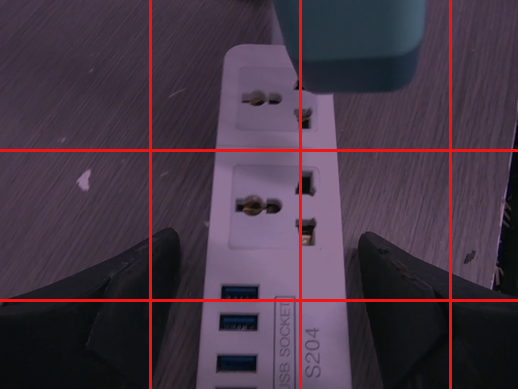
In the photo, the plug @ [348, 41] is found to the right of the gripper.
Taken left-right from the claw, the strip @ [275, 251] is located 0.003 m right.
